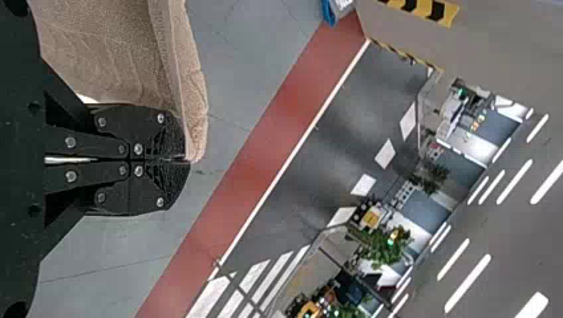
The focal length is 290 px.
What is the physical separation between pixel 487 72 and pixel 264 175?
200.5 centimetres

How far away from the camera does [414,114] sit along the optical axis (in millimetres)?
6996

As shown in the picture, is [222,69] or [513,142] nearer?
[222,69]

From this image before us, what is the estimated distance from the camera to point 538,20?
157.4 centimetres

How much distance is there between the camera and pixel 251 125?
2.21 meters

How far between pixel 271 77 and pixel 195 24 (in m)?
0.76

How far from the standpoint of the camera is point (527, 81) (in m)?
1.88

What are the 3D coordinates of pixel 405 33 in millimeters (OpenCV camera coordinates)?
(939, -975, 2246)

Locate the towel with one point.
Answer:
[113, 52]

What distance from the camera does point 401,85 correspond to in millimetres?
4709

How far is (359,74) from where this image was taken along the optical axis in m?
3.19

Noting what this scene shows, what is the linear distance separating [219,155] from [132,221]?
714mm

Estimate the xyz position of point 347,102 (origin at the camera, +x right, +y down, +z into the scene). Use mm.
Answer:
(720, -649, 3386)

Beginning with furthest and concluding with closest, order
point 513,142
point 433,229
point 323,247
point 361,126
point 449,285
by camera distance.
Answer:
point 433,229 → point 513,142 → point 323,247 → point 449,285 → point 361,126

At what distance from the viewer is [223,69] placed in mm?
1690

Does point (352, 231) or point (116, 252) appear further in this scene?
point (352, 231)

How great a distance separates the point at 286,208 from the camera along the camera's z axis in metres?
3.86

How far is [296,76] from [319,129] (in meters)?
1.02
